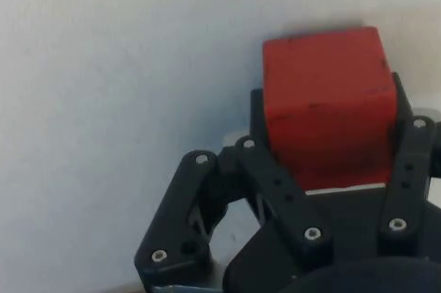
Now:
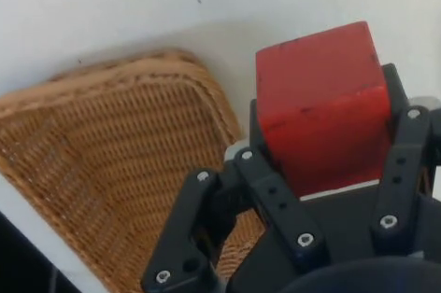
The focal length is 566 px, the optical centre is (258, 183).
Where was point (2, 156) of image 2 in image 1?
out of view
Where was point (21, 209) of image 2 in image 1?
out of view
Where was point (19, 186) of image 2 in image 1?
out of view
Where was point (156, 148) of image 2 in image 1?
out of view
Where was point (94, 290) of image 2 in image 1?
out of view
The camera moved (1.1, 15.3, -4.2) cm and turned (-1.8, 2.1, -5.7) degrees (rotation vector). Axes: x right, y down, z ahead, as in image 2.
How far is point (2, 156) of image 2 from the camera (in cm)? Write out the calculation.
Match in image 1: out of view, so can't triangulate
Estimated depth ≈ 44.8 cm
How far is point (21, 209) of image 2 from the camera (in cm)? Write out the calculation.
Match in image 1: out of view, so can't triangulate
Estimated depth ≈ 59.6 cm
